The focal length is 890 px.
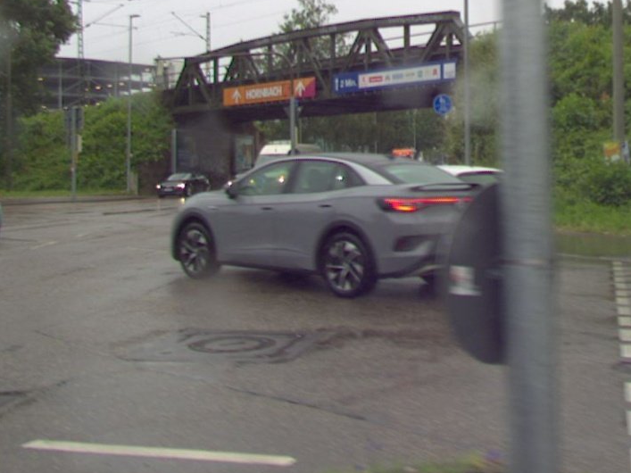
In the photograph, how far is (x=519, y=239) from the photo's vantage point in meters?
9.73

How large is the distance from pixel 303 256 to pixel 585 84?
21.5m

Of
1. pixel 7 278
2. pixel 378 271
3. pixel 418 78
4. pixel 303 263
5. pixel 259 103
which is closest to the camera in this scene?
pixel 378 271

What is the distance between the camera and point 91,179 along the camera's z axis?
54243 mm

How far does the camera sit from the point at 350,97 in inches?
1817

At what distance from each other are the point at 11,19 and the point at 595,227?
5108 centimetres

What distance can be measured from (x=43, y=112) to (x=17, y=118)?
1.95 metres

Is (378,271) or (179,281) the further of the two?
(179,281)

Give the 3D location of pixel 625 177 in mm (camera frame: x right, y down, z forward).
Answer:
(7152, -1292, 19802)

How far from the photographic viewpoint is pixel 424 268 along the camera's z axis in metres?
9.15

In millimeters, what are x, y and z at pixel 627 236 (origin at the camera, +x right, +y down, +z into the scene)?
(6381, 36, 17594)

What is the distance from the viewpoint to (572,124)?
2562 centimetres

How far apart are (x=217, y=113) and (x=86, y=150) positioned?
28.8 ft

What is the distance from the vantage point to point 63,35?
6342cm

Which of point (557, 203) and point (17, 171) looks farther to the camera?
point (17, 171)

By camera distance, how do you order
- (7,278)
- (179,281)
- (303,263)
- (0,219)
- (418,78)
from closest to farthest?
(303,263), (179,281), (7,278), (0,219), (418,78)

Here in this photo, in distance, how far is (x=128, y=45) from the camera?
53.1 meters

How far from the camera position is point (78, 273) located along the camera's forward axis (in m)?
12.9

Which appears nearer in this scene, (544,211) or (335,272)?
(544,211)

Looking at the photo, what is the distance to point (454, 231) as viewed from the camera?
29.6 feet

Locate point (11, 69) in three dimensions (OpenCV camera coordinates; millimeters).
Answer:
(-18737, -10288, 58099)

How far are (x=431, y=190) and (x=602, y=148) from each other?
16.2m

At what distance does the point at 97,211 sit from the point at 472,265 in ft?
155
